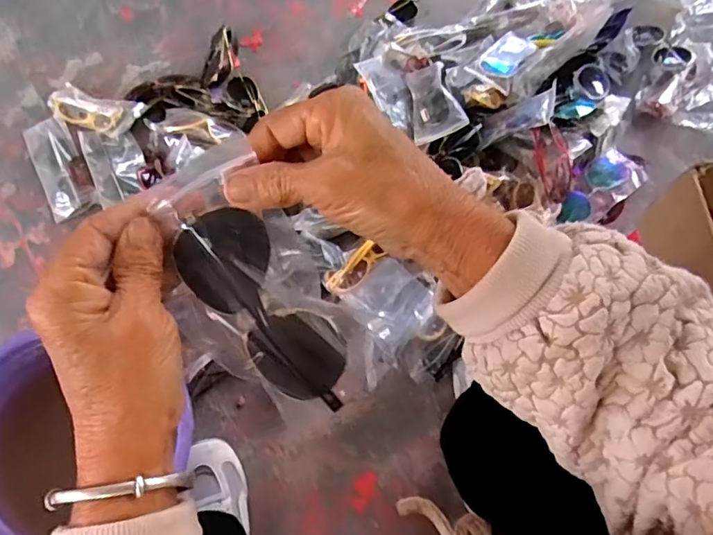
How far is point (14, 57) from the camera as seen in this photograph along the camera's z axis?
100.4cm

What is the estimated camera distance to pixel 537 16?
3.094 feet

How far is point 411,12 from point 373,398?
0.722 metres

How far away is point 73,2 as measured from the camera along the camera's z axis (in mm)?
1047

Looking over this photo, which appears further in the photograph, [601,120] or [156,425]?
[601,120]

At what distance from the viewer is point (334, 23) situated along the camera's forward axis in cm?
103.1

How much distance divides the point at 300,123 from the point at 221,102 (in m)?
0.737

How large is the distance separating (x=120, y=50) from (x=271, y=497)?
0.834 m

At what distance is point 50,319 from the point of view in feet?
0.770

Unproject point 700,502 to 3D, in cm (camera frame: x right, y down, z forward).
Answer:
(14.9, 10.2, 23.5)

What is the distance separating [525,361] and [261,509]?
0.575 metres

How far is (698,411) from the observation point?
0.249 metres

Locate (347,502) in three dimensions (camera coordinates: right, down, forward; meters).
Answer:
(-0.012, 0.308, 0.713)

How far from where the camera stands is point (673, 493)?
0.242m

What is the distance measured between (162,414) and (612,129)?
851 mm

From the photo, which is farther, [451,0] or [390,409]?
[451,0]

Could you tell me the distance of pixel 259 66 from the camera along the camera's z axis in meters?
0.998

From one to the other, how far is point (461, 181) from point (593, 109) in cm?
25.0

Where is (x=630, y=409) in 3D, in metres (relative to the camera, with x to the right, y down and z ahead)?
(0.130, 0.067, 0.259)

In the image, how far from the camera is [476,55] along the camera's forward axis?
0.900 m

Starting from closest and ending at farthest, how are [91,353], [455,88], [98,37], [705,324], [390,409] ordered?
[91,353]
[705,324]
[390,409]
[455,88]
[98,37]

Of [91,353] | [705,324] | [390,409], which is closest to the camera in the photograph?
[91,353]
